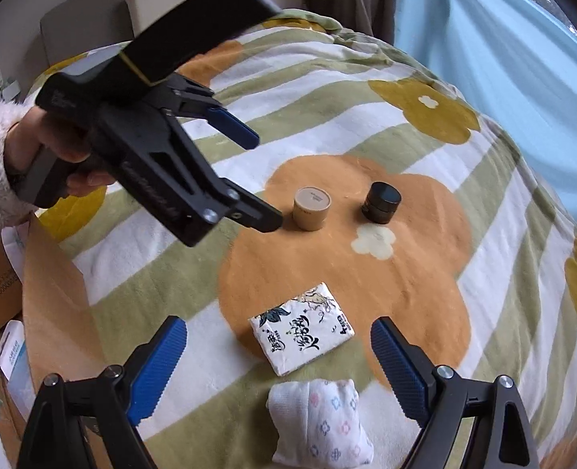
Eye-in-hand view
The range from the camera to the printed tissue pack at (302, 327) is one hundred sixty-one millimetres.
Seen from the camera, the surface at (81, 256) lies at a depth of two hundred three millimetres.
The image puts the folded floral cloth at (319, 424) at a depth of one hundred twelve millimetres.
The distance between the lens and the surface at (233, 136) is two hundred five millimetres.
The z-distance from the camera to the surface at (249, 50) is four hundred ten millimetres.
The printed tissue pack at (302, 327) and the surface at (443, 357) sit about one hundred twenty-five millimetres from each other.
